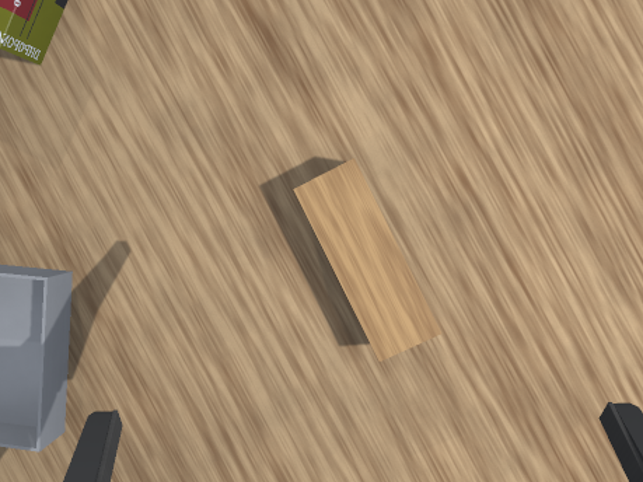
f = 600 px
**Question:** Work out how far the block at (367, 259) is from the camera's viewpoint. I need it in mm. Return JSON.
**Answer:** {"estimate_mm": 416}

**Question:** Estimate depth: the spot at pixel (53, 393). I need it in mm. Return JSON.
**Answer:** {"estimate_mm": 472}

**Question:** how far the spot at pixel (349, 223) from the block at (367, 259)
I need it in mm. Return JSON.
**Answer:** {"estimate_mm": 28}

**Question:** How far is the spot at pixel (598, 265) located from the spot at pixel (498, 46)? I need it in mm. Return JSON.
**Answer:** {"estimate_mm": 179}

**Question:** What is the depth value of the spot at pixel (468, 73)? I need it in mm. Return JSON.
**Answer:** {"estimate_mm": 456}

